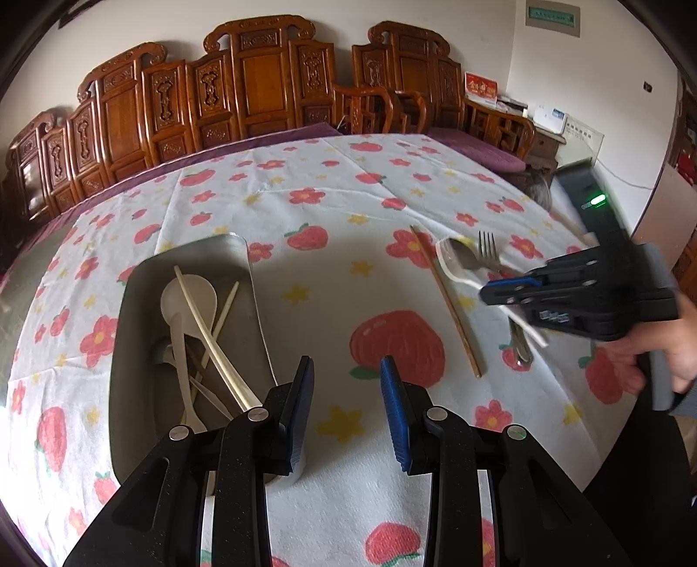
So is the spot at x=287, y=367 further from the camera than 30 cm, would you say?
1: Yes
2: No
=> 2
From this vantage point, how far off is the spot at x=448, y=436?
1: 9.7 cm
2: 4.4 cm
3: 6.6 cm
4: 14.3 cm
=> 3
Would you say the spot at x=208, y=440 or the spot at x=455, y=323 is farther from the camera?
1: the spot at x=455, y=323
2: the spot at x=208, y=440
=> 1
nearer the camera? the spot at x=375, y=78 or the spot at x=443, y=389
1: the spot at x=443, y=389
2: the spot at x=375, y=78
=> 1
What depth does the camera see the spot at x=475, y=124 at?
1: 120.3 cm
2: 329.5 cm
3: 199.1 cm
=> 1
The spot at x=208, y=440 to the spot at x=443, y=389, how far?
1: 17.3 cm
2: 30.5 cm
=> 1
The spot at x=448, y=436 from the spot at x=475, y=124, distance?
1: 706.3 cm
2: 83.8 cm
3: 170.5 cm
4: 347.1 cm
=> 3
